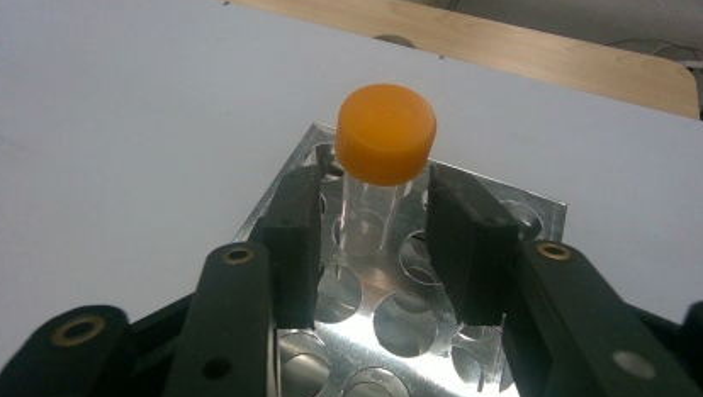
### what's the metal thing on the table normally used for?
holding tubes or vials upright

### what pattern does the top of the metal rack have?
rows of round holes

### the spot at pixel (427, 43) further from lens than the metal rack at (396, 336)
(yes/no)
Yes

### Estimate the camera's range to the spot at pixel (321, 299). [centimetres]
Estimated at 11.4 centimeters.

### i need the depth for the spot at pixel (474, 218)
[centimetres]
About 7.7 centimeters from the camera.

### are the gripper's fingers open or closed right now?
open, with a gap between them

